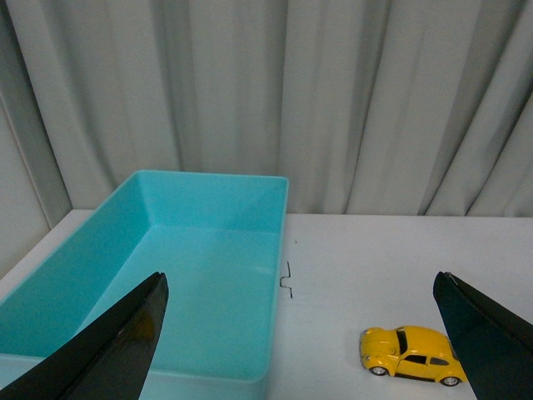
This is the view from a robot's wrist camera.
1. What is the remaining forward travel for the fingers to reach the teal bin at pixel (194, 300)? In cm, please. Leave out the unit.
23
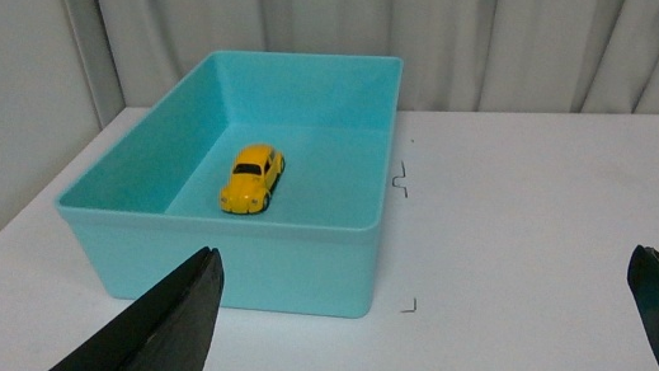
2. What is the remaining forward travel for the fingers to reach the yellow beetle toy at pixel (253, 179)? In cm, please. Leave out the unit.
33
